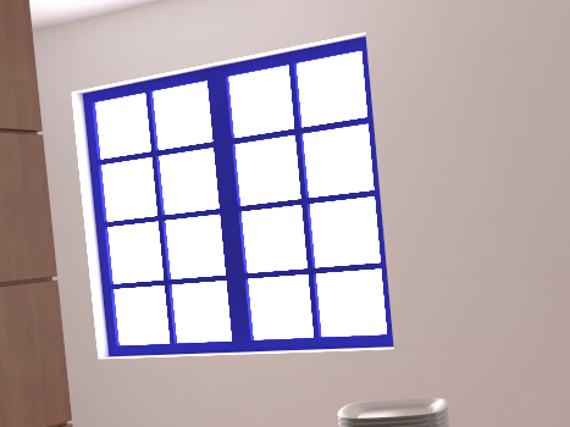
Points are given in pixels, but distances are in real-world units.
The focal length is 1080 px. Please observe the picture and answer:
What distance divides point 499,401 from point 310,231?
121cm

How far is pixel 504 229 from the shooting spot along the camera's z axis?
4.65m

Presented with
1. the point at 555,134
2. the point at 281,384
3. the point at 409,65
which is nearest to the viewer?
the point at 555,134

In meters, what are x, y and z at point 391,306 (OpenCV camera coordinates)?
(0.48, 0.42, 4.91)

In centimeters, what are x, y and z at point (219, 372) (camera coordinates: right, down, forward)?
(-33, 80, 536)

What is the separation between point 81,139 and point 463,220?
2.18 meters

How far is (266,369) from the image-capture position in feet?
17.1

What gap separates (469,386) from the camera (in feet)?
15.5

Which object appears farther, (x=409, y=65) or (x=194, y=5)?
(x=194, y=5)

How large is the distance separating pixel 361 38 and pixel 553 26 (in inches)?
35.5

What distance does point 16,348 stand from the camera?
9.10 feet

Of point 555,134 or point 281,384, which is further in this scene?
point 281,384

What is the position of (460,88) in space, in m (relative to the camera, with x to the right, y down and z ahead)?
(0.75, -0.53, 4.74)

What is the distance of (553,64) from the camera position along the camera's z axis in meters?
4.55

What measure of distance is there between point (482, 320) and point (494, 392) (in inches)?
12.4

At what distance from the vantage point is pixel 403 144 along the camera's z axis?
16.0 ft

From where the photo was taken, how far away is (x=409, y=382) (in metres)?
4.87

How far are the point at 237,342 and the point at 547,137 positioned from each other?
6.04ft

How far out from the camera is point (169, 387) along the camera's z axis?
551 centimetres

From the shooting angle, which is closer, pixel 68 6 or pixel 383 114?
pixel 383 114

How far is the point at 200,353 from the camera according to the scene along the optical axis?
18.1 ft

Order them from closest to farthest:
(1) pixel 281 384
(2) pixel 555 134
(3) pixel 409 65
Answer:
(2) pixel 555 134
(3) pixel 409 65
(1) pixel 281 384

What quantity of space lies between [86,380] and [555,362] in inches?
99.9
